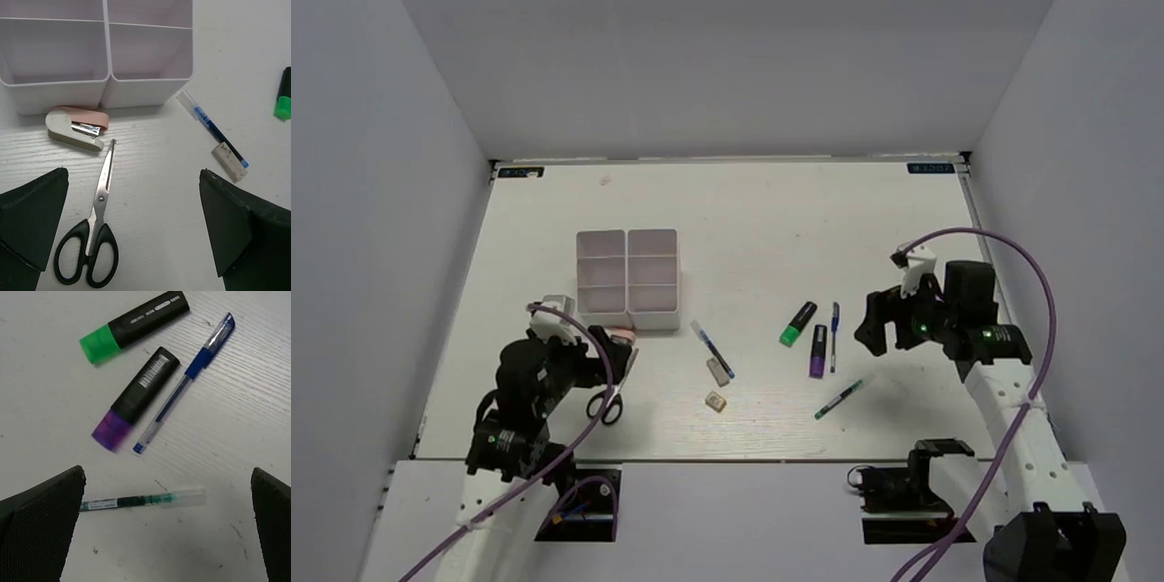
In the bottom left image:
Prompt: Do we move right or left to line up with the green pen at column 141, row 500? Reply in plain English.
Response: The side of the gripper that the green pen at column 141, row 500 is on is the left.

Prompt: Give the along-axis distance from the fingertip plane to the blue pen at column 183, row 384. Roughly is fine. Reply in plain English.
Response: Along the tool axis, the blue pen at column 183, row 384 sits beyond the tool tip by 13 cm.

Prompt: If the hand keeps moving straight where it points, how far until the fingertips are level with the green pen at column 141, row 500? Roughly is fine. Reply in plain English.
Response: Depth-wise, along the approach, the green pen at column 141, row 500 lies in front of the fingers by 5 cm.

Prompt: Depth estimate for the purple highlighter at column 135, row 396, please. Roughly is fine. Reply in plain English.
Response: The purple highlighter at column 135, row 396 is at a depth of 27 cm.

Prompt: Give me the range from the camera to the green highlighter at column 135, row 324. Roughly is fine. Reply in plain English.
Response: From the lens, the green highlighter at column 135, row 324 is about 27 cm away.

